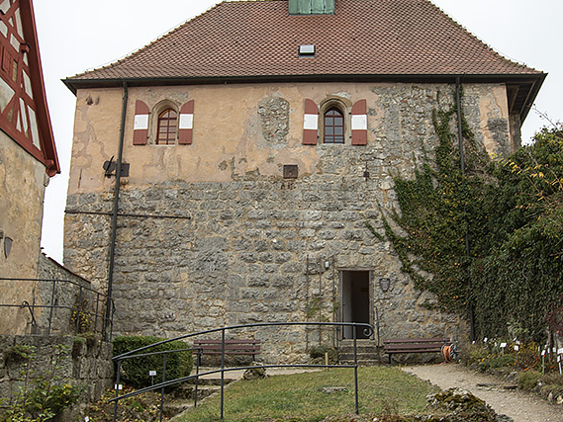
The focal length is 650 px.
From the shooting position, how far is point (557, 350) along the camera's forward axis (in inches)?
381

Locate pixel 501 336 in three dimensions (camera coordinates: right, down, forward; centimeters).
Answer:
(432, 246, 1267)

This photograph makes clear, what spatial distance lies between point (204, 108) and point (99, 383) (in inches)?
327

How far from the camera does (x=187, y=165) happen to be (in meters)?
16.6

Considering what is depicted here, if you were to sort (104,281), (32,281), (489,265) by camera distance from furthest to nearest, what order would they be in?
1. (104,281)
2. (489,265)
3. (32,281)

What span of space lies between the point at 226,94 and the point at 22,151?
6.27m

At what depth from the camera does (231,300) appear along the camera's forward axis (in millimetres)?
15809

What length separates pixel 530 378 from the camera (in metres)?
9.38

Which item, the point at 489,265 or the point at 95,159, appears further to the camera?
the point at 95,159

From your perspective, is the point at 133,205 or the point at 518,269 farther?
the point at 133,205

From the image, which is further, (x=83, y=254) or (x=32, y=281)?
(x=83, y=254)

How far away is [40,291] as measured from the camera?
12246mm

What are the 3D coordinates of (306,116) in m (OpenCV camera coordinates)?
(0.65, -2.41, 16.52)

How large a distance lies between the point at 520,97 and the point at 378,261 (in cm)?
603

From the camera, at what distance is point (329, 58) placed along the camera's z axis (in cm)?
1714

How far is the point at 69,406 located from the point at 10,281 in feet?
9.39

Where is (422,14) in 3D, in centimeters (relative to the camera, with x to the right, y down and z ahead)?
(414, -578, 1889)

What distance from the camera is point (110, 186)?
16.6 m

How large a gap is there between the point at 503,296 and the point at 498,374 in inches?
79.8

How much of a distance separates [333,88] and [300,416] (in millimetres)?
11074

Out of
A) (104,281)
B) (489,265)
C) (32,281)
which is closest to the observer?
(32,281)

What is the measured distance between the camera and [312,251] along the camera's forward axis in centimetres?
1593

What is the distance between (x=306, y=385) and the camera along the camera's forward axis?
1026cm
